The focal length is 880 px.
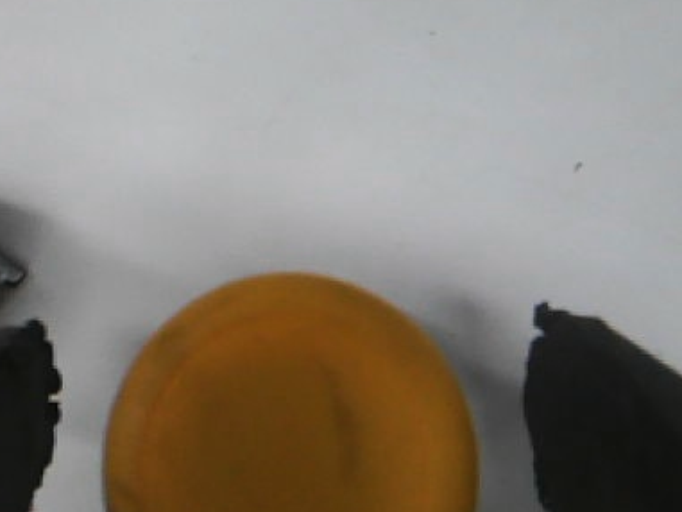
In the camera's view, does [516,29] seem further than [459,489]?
Yes

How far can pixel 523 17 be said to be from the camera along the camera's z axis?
17.4 cm

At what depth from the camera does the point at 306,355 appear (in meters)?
0.09

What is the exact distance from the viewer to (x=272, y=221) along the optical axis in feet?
0.56

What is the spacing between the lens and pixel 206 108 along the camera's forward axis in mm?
173

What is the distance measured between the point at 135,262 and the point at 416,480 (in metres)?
0.09

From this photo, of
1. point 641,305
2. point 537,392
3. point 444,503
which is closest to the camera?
point 444,503

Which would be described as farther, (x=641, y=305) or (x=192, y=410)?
(x=641, y=305)

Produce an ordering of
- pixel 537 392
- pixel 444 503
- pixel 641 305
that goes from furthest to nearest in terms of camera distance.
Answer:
pixel 641 305 > pixel 537 392 > pixel 444 503

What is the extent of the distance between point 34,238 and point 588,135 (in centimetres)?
10.9

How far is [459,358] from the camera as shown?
16.5 cm

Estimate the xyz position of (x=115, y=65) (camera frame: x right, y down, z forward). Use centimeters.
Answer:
(-4.6, -3.9, 17.5)

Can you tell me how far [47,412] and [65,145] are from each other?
0.07 meters

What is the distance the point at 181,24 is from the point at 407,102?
49 mm

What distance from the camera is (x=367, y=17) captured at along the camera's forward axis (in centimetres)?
17.5

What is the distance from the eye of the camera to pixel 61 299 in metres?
0.17

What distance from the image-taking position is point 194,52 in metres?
0.17

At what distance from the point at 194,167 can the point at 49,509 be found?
0.07 metres

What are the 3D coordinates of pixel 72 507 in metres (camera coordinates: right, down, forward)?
(-0.049, 0.046, 0.163)

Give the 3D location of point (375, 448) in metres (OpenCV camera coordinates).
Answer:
(0.003, 0.019, 0.090)

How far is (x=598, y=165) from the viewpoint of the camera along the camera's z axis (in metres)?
0.17

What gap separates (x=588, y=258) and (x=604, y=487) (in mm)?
70

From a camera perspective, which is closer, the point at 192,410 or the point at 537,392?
the point at 192,410
